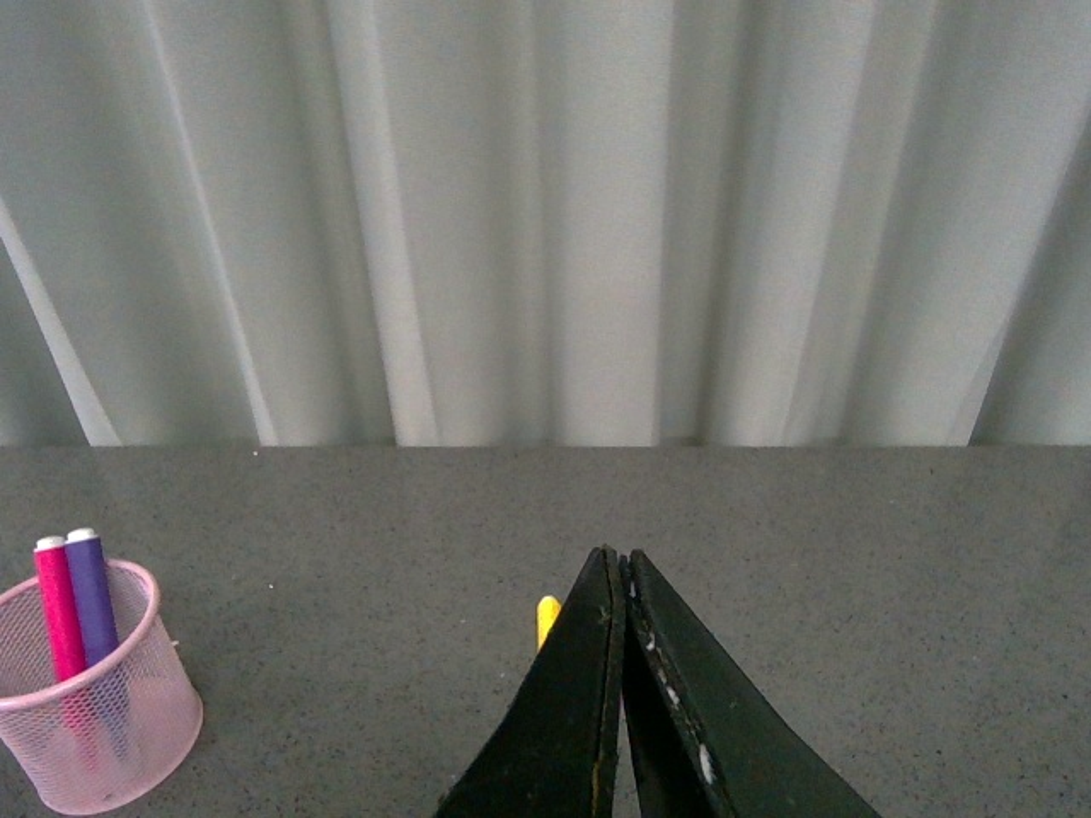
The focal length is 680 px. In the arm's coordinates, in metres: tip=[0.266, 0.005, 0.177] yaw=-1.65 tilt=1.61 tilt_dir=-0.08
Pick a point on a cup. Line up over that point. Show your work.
Cup: at (101, 699)
Where the gripper would land: below the image
Offset right in the image ≈ -0.217 m
Offset up in the image ≈ 0.131 m
Image right, in the arm's axes = (cos(yaw), sin(yaw)) = (cos(-1.65), sin(-1.65)) = (-0.079, -0.997)
Image up, in the arm's axes = (-sin(yaw), cos(yaw)) = (0.997, -0.079)
Move = offset right * image right + offset up * image up = -0.217 * (-0.079, -0.997) + 0.131 * (0.997, -0.079) = (0.148, 0.206) m
Target = tip + move = (0.266, 0.005) + (0.148, 0.206) = (0.414, 0.211) m
Distance to move = sqrt(0.148^2 + 0.206^2) = 0.254 m
Lined up before moving (within 0.02 m)? 0.254 >= 0.02, so no
